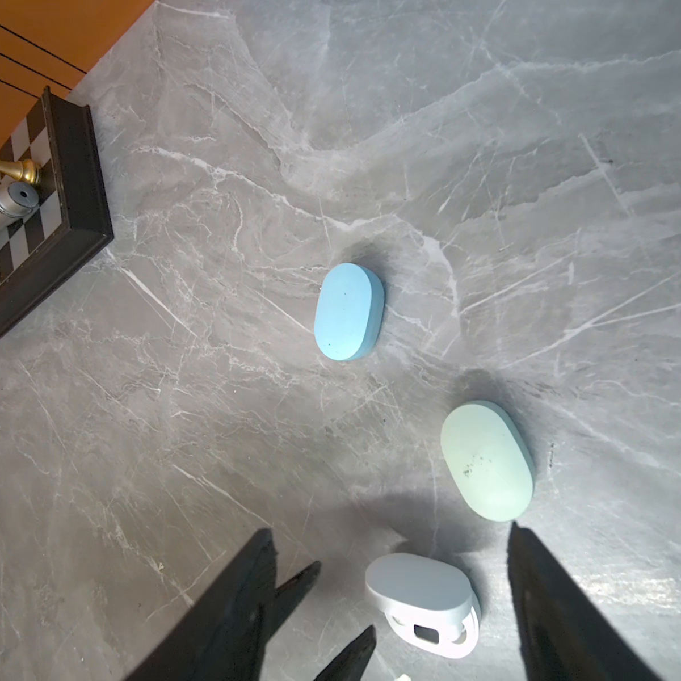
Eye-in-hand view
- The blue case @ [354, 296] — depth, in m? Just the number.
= 0.241
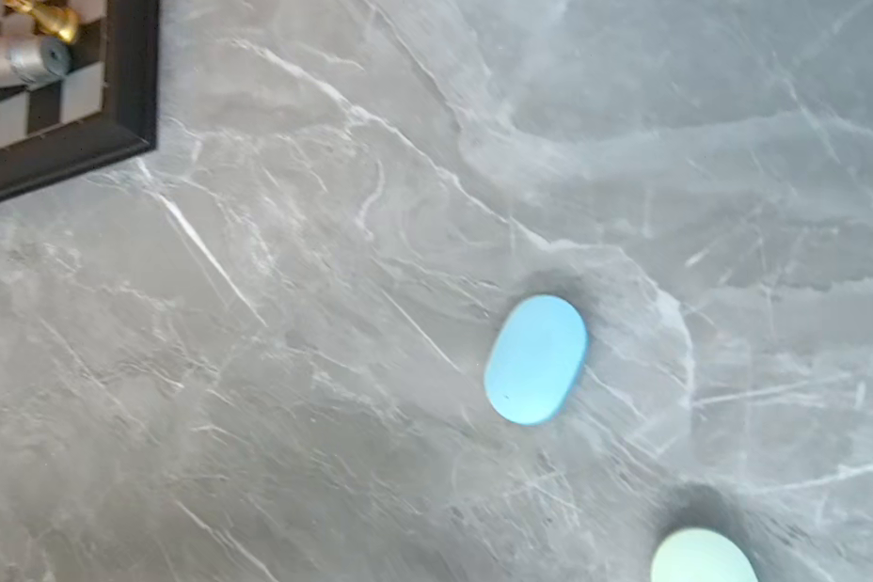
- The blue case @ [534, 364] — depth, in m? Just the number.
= 0.298
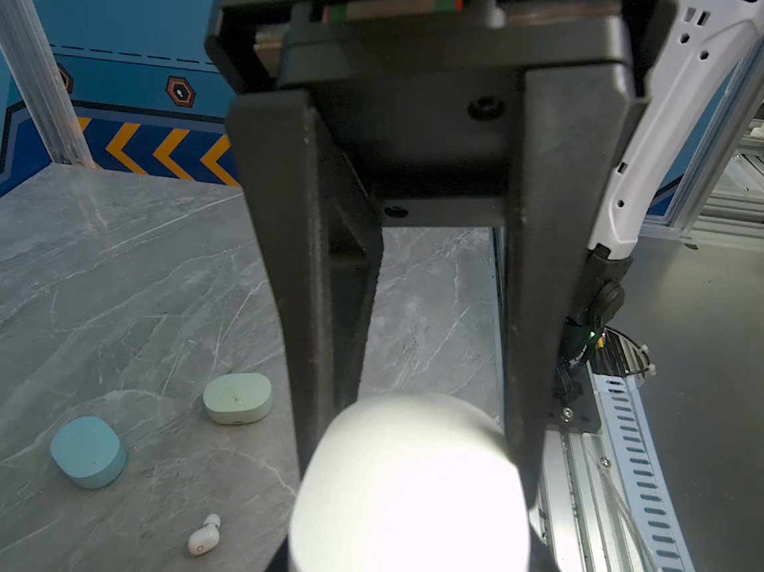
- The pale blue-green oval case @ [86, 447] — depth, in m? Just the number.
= 0.362
